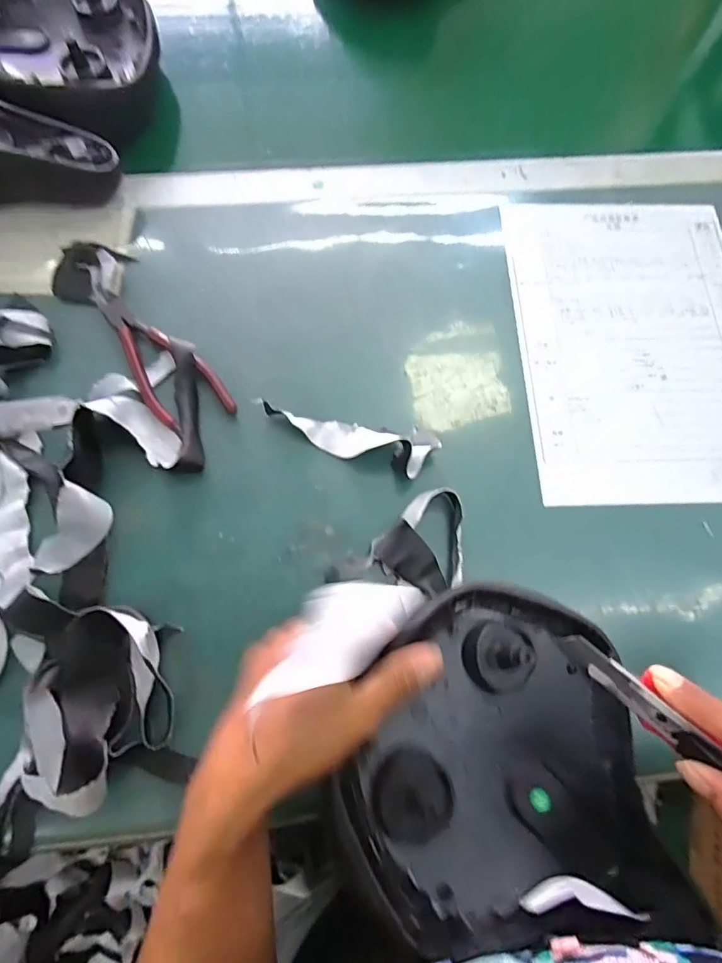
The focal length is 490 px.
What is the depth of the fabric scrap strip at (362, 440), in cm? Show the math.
Edge pixels: (264, 412), (442, 445)
Physical size ≈ 13.8 cm
Size in the image = √((442 − 264)² + (445 − 412)²) = 181 px
Depth = focal length × physical size / size in the image = 490 × 13.8 / 181 = 37.4 cm
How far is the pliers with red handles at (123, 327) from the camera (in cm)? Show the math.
Edge pixels: (96, 251), (235, 415)
Physical size ≈ 17.2 cm
Size in the image = √((235 − 96)² + (415 − 251)²) = 215 px
Depth = focal length × physical size / size in the image = 490 × 17.2 / 215 = 39.2 cm
